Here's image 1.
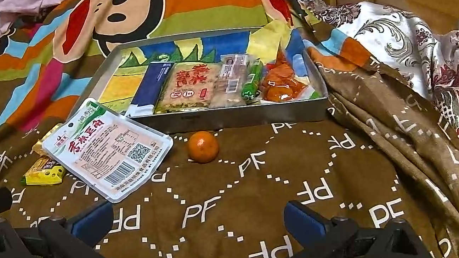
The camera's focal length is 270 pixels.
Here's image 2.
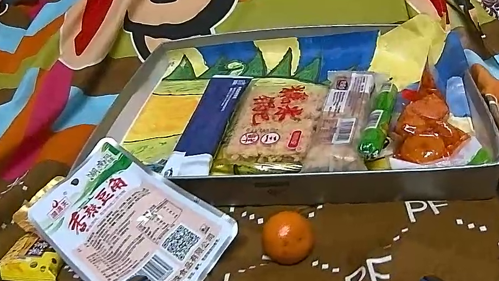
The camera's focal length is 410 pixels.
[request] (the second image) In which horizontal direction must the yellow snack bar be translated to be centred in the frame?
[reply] right
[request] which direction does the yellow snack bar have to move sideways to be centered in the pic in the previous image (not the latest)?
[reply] right
